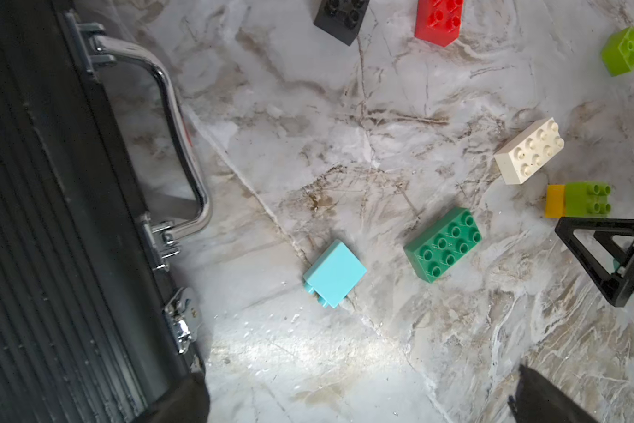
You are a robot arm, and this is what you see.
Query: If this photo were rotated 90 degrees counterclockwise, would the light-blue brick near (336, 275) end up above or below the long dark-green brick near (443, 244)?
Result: below
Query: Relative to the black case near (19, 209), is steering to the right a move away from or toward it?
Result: away from
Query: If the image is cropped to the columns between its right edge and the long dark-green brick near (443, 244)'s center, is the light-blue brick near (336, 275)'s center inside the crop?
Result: no
